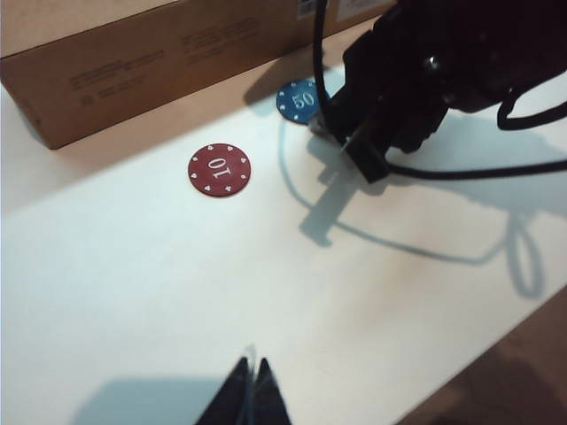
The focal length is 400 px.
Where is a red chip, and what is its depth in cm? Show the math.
Location: (219, 168)
Edge pixels: (188, 170), (250, 170)
Apparent size = 250 - 188 = 62 px
True size ≈ 3.8 cm
Depth = focal length · true size / apparent size = 400 · 3.8 / 62 = 24.5 cm
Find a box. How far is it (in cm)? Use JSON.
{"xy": [83, 74], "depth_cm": 22.5}
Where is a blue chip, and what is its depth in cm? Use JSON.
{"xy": [296, 97], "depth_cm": 28.3}
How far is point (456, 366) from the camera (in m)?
0.209
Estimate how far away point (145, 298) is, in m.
0.213
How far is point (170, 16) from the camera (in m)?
0.229
